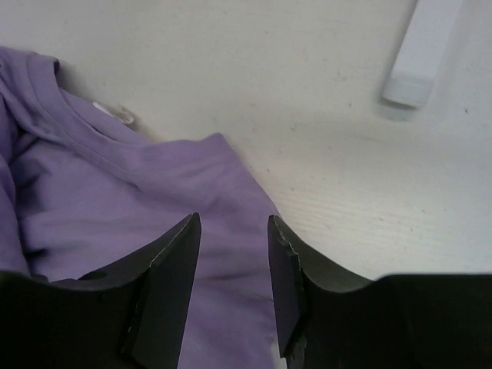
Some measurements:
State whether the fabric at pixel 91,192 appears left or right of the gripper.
left

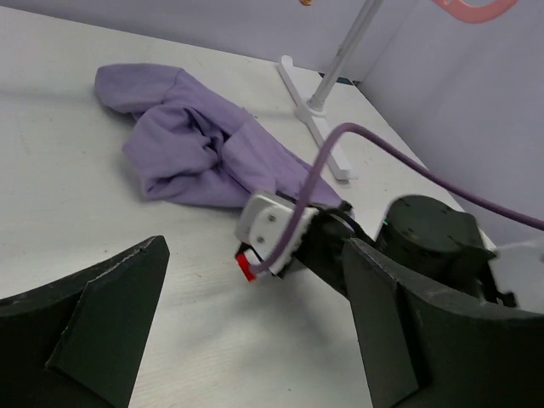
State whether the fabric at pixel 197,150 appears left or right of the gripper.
left

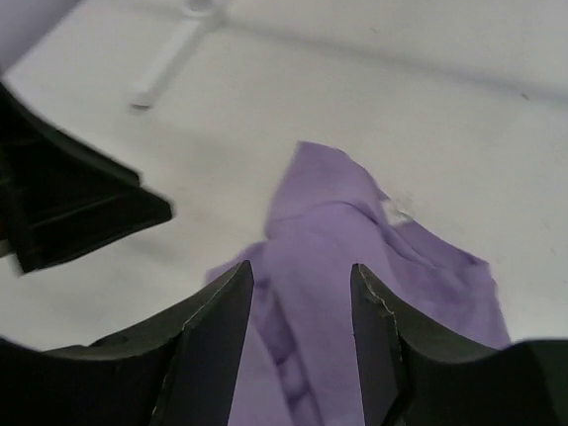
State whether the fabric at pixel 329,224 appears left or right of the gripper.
right

